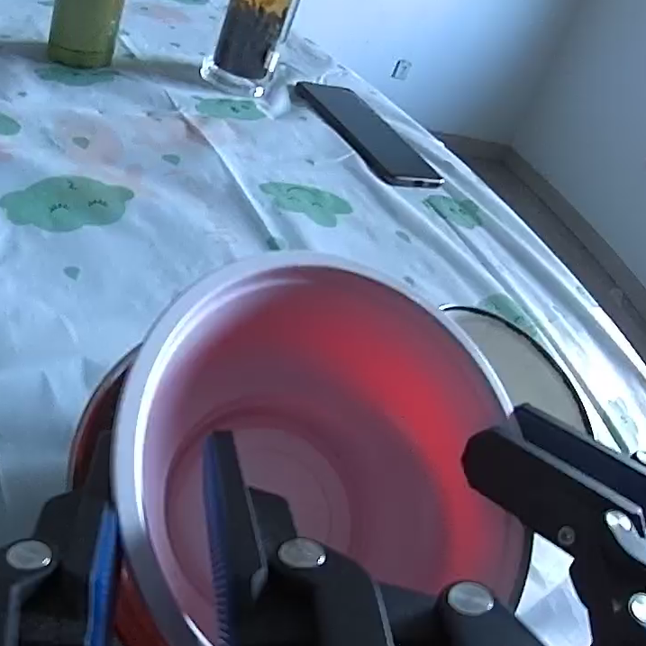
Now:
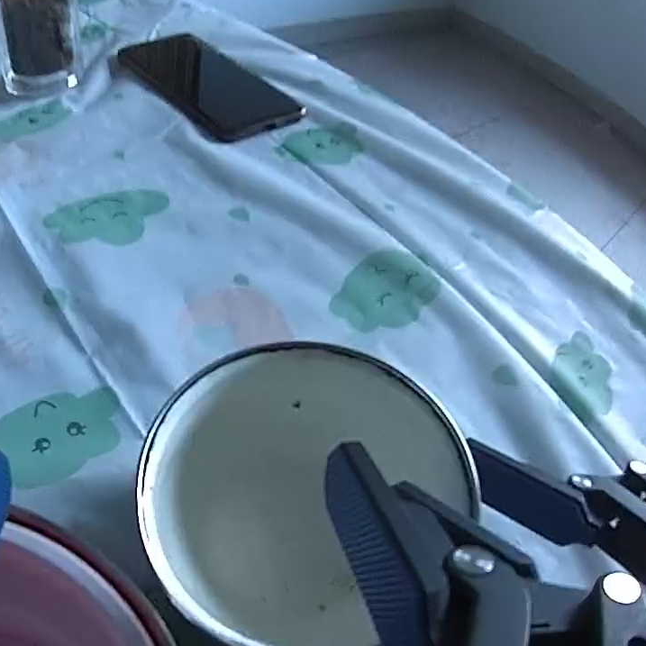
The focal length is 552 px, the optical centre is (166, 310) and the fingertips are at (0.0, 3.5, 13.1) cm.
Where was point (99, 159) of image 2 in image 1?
[295, 159]
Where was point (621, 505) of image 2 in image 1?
out of view
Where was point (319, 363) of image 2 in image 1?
[498, 334]
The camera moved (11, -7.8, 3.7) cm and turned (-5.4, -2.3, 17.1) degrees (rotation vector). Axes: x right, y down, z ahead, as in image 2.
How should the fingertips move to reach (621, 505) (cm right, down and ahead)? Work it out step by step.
Match in image 1: out of view, so can't triangulate
Depth ≈ 11.7 cm
Right of the camera ≈ 13.8 cm
Down from the camera ≈ 5.9 cm
From the fingertips = (right, down, depth) - fingertips = (13.8, 5.9, 11.7) - (0.0, 3.5, 13.1) = (13.8, 2.4, -1.4) cm
Would closing now pinch that exact spot? no
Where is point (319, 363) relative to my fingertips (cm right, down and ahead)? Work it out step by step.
Match in image 1: (498, 334)
Lens distortion: too large to triangulate
Depth ≈ 18.6 cm
Right of the camera = (x - centre x) · depth / focal length = (319 - 166) · 18.6 / 552 = 5.2 cm
Down from the camera = (y - centre y) · depth / focal length = (363 - 310) · 18.6 / 552 = 1.8 cm
From the fingertips = (right, down, depth) - fingertips = (5.2, 1.8, 18.6) - (0.0, 3.5, 13.1) = (5.2, -1.7, 5.5) cm
Would closing now pinch that exact spot? no
